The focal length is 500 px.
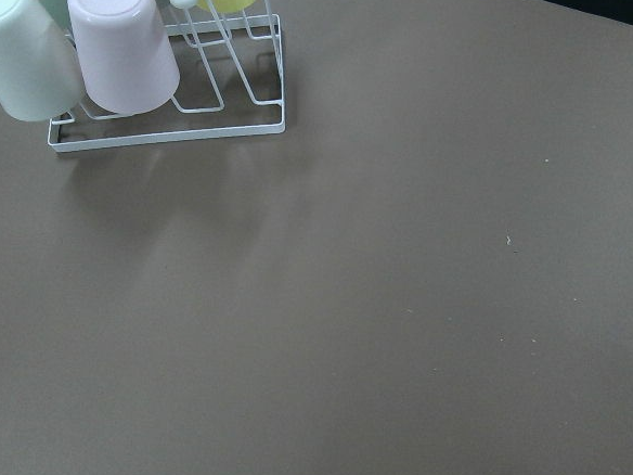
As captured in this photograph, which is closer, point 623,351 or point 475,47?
point 623,351

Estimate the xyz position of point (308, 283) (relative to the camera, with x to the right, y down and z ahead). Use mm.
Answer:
(-7, 39, 431)

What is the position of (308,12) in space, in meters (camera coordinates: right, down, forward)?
(-0.009, -0.236, 0.525)

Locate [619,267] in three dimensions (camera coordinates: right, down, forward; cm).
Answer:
(25.1, 2.5, 42.2)

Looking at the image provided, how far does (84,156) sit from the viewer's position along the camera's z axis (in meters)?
0.482

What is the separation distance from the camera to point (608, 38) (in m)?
0.495

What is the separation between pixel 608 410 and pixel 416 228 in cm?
20.1

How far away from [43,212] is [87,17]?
8.09 inches

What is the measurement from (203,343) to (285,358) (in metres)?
0.070

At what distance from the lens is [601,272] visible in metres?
0.421

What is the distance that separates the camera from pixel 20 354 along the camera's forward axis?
16.63 inches

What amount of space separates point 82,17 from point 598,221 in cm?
43.4

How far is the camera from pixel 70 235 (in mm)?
456

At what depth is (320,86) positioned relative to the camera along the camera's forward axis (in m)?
0.495

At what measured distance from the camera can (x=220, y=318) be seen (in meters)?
0.425

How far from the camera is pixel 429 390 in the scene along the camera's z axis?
0.398 metres

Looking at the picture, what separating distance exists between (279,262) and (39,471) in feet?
0.819

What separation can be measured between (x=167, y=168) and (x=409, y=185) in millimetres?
226

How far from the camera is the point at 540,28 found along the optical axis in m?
0.503

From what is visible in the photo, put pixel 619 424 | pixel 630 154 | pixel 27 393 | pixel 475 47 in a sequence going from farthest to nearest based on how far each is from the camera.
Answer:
pixel 475 47, pixel 630 154, pixel 27 393, pixel 619 424

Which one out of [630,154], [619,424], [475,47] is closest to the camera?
[619,424]

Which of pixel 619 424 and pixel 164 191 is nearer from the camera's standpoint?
pixel 619 424

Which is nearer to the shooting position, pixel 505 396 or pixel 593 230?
pixel 505 396
